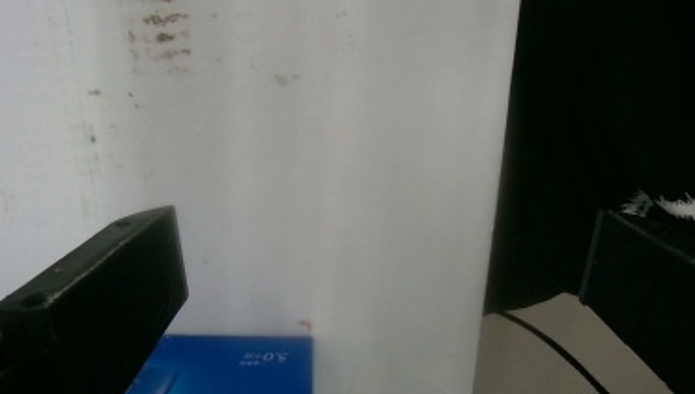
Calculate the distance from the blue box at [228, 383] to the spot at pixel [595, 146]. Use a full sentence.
The blue box at [228, 383] and the spot at pixel [595, 146] are 374 mm apart.
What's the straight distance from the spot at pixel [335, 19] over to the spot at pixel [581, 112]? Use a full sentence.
The real-world distance between the spot at pixel [335, 19] and the spot at pixel [581, 112] is approximately 254 mm.
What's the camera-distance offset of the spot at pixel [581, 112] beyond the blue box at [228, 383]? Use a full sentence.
The depth of the spot at pixel [581, 112] minus the depth of the blue box at [228, 383] comes out to 118 mm.
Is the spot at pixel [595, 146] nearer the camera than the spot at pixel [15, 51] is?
no
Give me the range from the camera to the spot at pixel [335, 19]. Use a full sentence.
Measured from the camera, the spot at pixel [335, 19] is 274 mm away.
